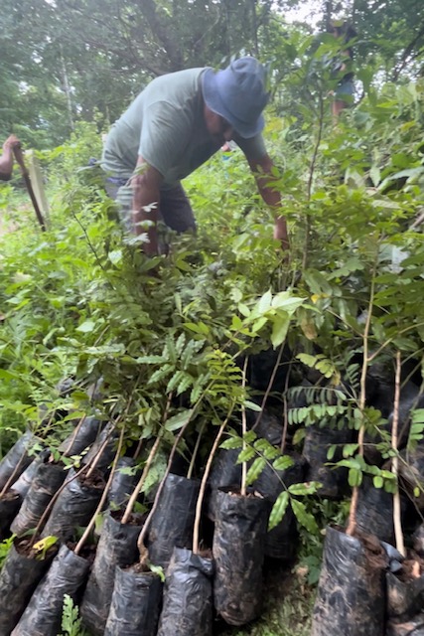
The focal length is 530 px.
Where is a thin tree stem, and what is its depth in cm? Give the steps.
Pixel: (361, 403)
Opposite edges: (352, 535), (375, 256)
Size in the image = √((375 - 352)² + (535 - 256)²) = 280 px
Real size ≈ 63.0 cm
Depth = focal length × real size / size in the image = 530 × 63.0 / 280 = 119.2 cm
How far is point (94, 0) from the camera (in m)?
1.982
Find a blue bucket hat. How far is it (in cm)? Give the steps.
Pixel: (238, 94)
Opposite edges: (228, 66), (252, 136)
Size in the image = √((252 - 228)² + (136 - 66)²) = 74 px
Real size ≈ 22.9 cm
Depth = focal length × real size / size in the image = 530 × 22.9 / 74 = 164.0 cm
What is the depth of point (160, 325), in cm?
157.9
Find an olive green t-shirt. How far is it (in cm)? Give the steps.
Pixel: (167, 130)
Opposite edges: (105, 146), (260, 134)
Size in the image = √((260 - 105)² + (146 - 134)²) = 155 px
Real size ≈ 50.6 cm
Depth = focal length × real size / size in the image = 530 × 50.6 / 155 = 173.0 cm
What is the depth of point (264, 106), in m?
1.604
